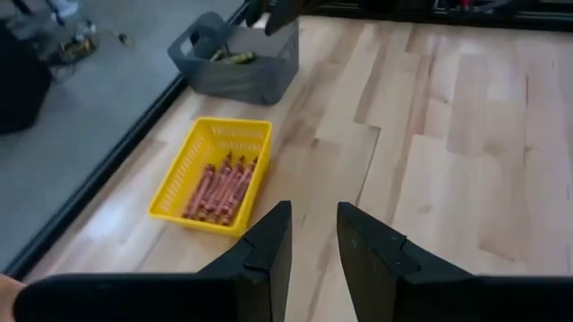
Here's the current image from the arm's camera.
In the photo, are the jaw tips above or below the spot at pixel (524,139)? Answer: below
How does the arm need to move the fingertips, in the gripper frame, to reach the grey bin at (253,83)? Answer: 0.065 metres left, 0.019 metres up and 0.360 metres forward
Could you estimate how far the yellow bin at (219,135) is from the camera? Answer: 0.413 metres
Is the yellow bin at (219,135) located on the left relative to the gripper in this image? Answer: yep
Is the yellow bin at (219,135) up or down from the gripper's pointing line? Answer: down
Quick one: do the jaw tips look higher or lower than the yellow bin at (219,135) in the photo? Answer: lower
